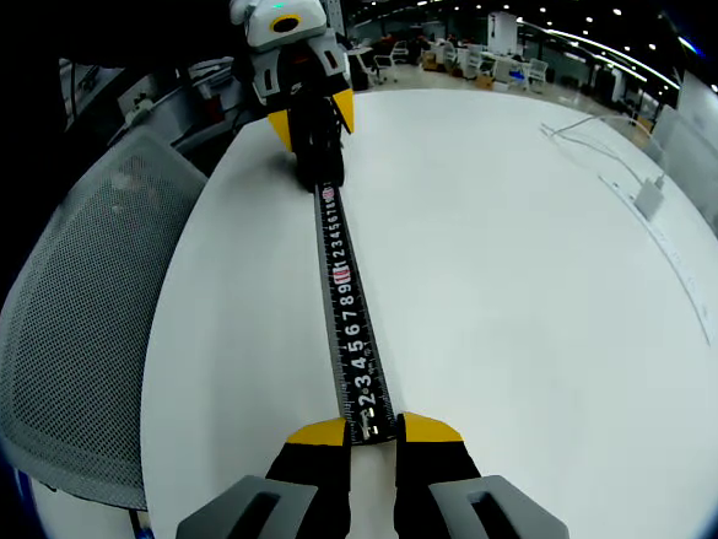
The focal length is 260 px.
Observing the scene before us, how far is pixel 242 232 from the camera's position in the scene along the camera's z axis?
0.23 meters

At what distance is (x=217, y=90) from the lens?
924 mm

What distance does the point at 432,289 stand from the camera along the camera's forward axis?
0.526 feet

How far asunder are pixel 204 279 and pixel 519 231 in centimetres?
26.8

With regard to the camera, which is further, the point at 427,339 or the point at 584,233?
the point at 584,233

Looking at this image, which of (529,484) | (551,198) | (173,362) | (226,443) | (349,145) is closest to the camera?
(529,484)

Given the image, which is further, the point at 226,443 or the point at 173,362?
the point at 173,362

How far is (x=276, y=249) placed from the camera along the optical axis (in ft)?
0.67

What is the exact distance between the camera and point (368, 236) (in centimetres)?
19.6

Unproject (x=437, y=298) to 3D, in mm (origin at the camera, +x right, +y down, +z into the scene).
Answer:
(49, 18, 156)

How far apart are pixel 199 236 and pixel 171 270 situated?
1.87 inches

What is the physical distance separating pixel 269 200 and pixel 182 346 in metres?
0.16

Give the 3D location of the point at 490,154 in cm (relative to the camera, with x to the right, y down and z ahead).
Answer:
(14.7, -13.5, 24.9)

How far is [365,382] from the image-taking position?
119mm

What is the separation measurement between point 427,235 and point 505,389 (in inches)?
4.74

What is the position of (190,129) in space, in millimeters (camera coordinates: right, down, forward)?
(-902, -758, 1025)

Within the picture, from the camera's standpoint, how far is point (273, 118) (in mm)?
232

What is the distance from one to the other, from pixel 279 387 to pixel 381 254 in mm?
111

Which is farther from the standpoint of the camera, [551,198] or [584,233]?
[551,198]

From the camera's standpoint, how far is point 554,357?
0.387 ft

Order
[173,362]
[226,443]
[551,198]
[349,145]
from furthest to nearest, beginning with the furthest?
[349,145] → [551,198] → [173,362] → [226,443]

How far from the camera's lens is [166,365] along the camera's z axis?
15.4 cm

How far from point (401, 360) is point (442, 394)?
0.03 metres
